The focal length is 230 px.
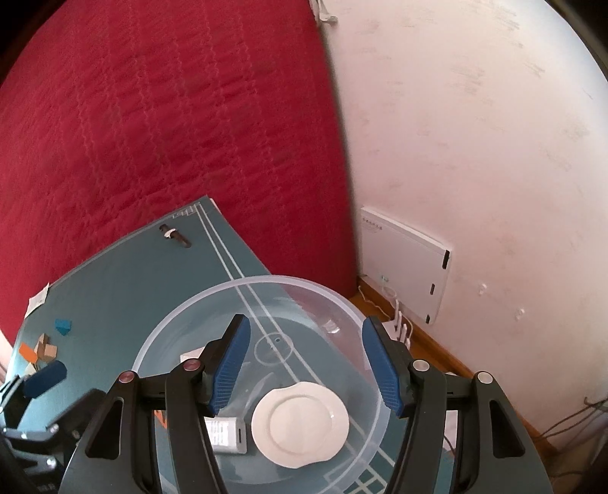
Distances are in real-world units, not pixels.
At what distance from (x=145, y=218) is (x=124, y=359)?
486mm

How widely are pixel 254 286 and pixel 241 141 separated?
0.54m

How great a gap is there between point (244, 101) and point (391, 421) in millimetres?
747

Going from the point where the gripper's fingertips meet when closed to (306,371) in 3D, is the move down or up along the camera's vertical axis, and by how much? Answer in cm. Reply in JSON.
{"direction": "down", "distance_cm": 6.0}

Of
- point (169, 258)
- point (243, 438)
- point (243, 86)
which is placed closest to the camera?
point (243, 438)

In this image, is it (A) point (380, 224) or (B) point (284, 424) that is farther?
(A) point (380, 224)

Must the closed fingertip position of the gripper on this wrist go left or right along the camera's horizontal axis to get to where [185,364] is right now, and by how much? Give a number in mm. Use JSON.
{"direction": "left", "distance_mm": 45}

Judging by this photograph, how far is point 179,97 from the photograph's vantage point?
460 millimetres

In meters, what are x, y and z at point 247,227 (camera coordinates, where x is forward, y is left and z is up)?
(0.732, 0.179, 0.095)

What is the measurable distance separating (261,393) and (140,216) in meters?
0.62

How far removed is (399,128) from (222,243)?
0.56 meters

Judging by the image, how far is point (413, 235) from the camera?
2.222 ft

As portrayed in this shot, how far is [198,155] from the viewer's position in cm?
56.6

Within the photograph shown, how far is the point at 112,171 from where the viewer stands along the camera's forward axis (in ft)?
1.48

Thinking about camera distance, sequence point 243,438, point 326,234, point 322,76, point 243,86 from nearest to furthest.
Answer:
point 243,438 → point 243,86 → point 322,76 → point 326,234

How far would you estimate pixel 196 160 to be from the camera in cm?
56.9

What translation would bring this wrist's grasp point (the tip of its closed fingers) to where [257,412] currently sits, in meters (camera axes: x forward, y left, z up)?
(0.007, 0.033, -0.073)

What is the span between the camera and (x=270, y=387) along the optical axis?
0.567 feet

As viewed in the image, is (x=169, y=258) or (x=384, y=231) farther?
(x=384, y=231)

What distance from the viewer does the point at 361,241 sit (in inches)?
37.71

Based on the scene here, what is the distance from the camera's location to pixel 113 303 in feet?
0.98

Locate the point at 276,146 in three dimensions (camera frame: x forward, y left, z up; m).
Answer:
(0.665, 0.086, 0.340)

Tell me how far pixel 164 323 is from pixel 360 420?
0.20 metres

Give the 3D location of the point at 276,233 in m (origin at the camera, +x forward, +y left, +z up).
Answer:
(0.794, 0.092, 0.081)

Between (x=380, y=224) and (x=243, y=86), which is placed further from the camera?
(x=380, y=224)

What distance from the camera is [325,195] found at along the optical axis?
0.83m

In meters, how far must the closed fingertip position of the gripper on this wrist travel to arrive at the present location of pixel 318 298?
0.09
